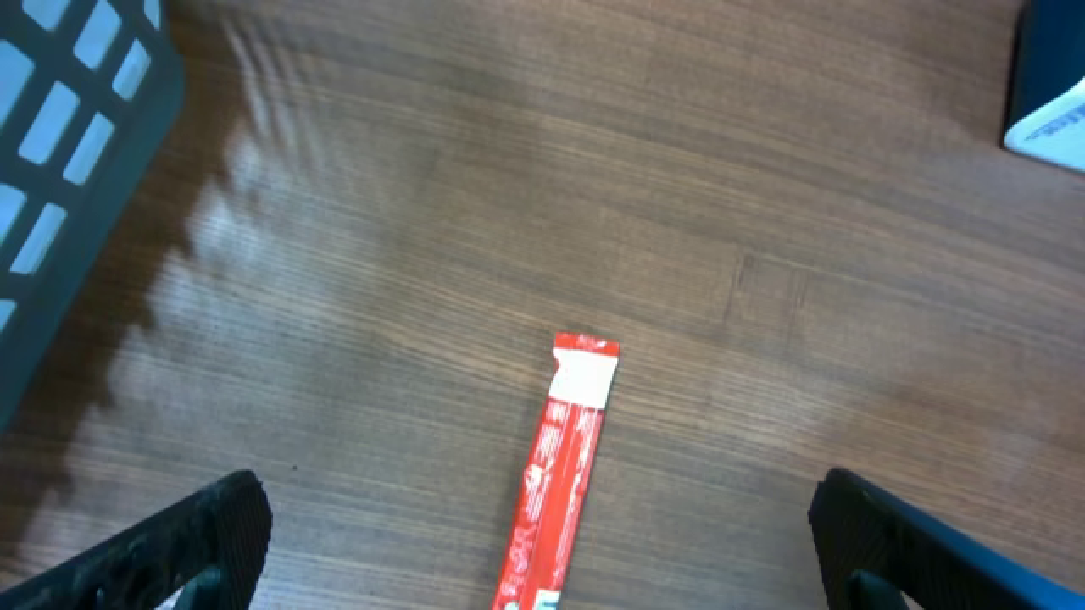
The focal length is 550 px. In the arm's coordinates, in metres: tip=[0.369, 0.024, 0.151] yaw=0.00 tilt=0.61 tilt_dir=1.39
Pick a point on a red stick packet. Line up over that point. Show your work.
Red stick packet: pixel (585, 354)
Spot straight below the gripper: (495, 428)
Gap right in the image ≈ 0.041 m
Gap up in the image ≈ 0.034 m
Image right, in the arm's axes = (cos(yaw), sin(yaw)) = (cos(0.00), sin(0.00)) = (1.000, 0.000)
Image up, in the arm's axes = (-sin(yaw), cos(yaw)) = (0.000, 1.000)
Move = gap right * image right + gap up * image up = 0.041 * (1.000, 0.000) + 0.034 * (0.000, 1.000) = (0.041, 0.034) m
Target = tip + move = (0.369, 0.024) + (0.041, 0.034) = (0.410, 0.058) m
Length of the move = sqrt(0.041^2 + 0.034^2) = 0.053 m
Lined up to begin with (within 0.02 m)? 0.053 >= 0.02, so no
